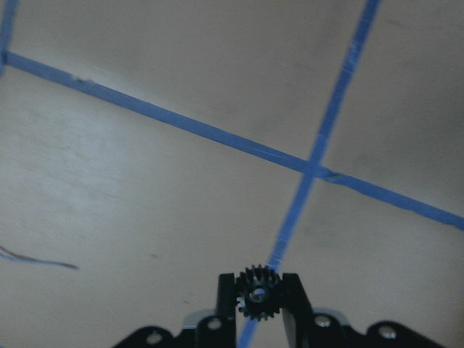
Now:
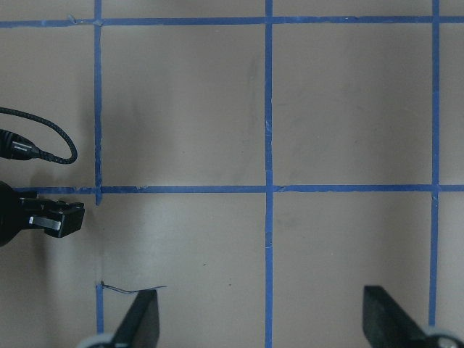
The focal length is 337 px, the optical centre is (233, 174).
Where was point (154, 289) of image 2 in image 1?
[55, 264]
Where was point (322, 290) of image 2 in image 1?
out of view
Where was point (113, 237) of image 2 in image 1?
[6, 152]
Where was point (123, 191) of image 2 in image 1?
[46, 76]
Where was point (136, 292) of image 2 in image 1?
[24, 260]
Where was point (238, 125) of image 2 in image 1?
[299, 30]
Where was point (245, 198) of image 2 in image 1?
[261, 168]
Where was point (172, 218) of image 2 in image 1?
[121, 157]
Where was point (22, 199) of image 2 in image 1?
moved
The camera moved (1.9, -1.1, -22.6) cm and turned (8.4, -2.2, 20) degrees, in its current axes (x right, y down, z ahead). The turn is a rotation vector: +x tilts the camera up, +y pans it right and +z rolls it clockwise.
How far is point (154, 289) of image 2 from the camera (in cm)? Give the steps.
Same point in image 1: (55, 264)
Lens distortion: small
With the camera's turn undone = (55, 264) rotated by (-8.4, 2.2, -20) degrees = (112, 374)
Disparity in y = 374 − 289 = 85 px
Pixels from centre = 374 − 174 = 200 px
Depth = (focal length × move down − pixels from centre × move ahead) / disparity = (337 × (-1.1) − 200 × (-22.6)) / 85 = (-370.7 − (-4520)) / 85 = 4149.3 / 85 = 48.8 cm
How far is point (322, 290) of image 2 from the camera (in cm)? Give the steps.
Same point in image 1: out of view, so can't triangulate
Depth ≈ 49.0 cm
